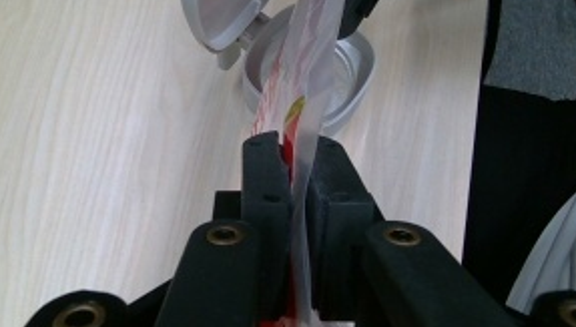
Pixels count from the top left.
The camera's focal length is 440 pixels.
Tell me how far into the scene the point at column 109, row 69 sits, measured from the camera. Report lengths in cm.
37.4
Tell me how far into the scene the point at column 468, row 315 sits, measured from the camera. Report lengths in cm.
5.9
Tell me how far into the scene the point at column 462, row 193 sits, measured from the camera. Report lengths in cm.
36.1
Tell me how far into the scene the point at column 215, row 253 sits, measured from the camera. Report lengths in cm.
7.1
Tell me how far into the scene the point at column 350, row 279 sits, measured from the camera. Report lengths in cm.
8.7
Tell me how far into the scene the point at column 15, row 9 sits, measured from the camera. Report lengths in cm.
38.5
